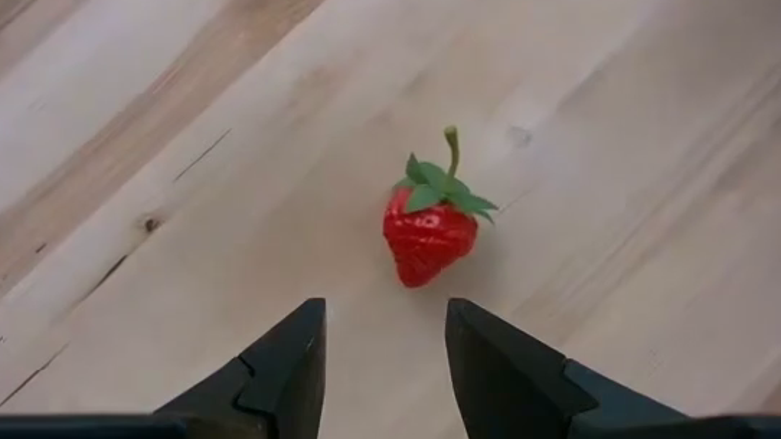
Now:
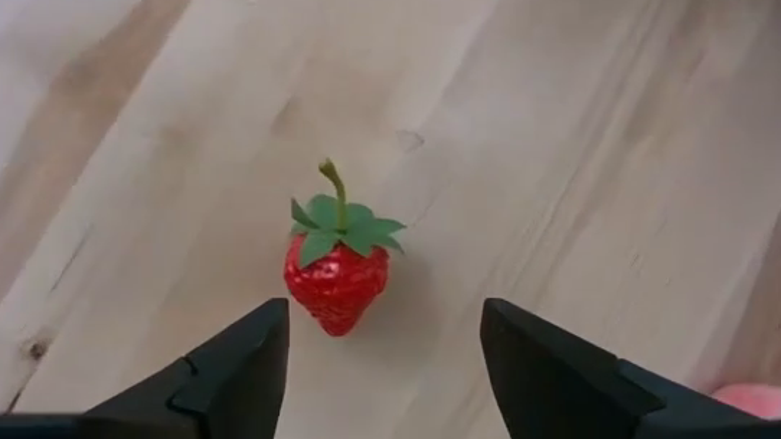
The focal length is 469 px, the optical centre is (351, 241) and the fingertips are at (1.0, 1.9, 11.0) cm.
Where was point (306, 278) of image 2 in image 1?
[407, 223]
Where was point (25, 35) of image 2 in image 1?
out of view
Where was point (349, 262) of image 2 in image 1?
[448, 219]
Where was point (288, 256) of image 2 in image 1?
[393, 202]
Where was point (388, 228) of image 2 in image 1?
[482, 205]
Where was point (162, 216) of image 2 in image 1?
[289, 141]
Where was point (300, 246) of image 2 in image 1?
[408, 195]
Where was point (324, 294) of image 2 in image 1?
[419, 241]
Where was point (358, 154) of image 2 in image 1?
[471, 136]
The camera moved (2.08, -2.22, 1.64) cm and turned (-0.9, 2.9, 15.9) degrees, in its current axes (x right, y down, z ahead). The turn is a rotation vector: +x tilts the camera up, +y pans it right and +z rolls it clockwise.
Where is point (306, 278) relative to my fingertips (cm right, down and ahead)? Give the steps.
Same point in image 1: (407, 223)
Lens distortion: small
Corrected for the turn = (407, 223) rotated by (0.9, -2.9, -15.9) degrees = (375, 204)
Parallax in y = 204 − 278 = -74 px
Pixels from centre = 204 − 241 = -37 px
Depth = (focal length × move down − pixels from centre × move ahead) ÷ parallax = (469 × (-2.22) − (-37) × 1.64) ÷ (-74) = (-1041.18 − (-60.68)) ÷ (-74) = -980.5 ÷ (-74) = 13.2 cm
Right of the camera = (x − centre x) × depth ÷ focal length = (306 − 351) × 13.2 ÷ 469 = -1.3 cm
Down from the camera = (y − centre y) × depth ÷ focal length = (278 − 241) × 13.2 ÷ 469 = 1.0 cm
Offset = (right, down, depth) − fingertips = (-1.3, 1.0, 13.2) − (1.0, 1.9, 11.0) = (-2.3, -0.9, 2.2) cm
Between the fingers? no
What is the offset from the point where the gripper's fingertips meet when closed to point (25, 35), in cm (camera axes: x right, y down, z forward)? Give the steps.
Same point in image 1: out of view, so can't triangulate
Depth ≈ 14.8 cm
Right of the camera ≈ -10.5 cm
Down from the camera ≈ -6.6 cm
Offset = (right, down, depth) − fingertips = (-10.5, -6.6, 14.8) − (1.0, 1.9, 11.0) = (-11.5, -8.5, 3.8) cm
Between the fingers? no
